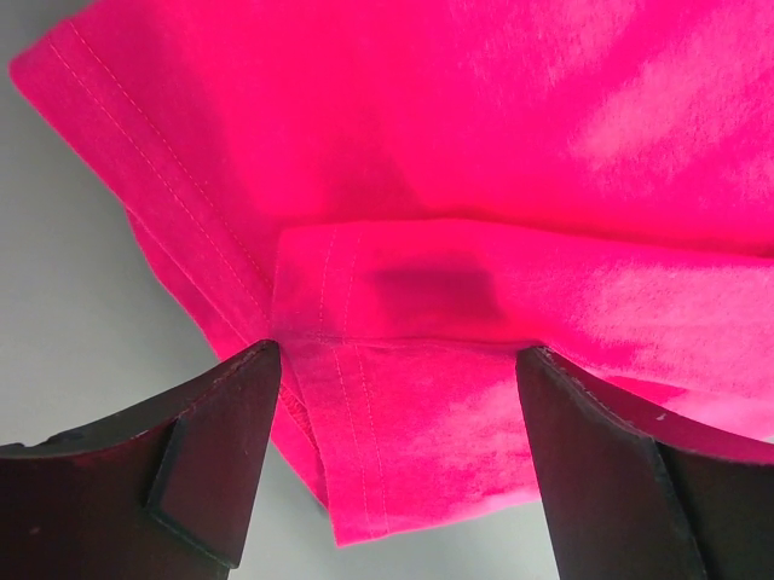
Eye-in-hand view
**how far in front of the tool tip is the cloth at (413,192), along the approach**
2.5 cm

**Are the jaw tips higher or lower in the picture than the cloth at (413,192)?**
lower

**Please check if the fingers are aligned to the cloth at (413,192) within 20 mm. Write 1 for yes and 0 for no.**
0

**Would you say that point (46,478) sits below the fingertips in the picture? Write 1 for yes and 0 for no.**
1

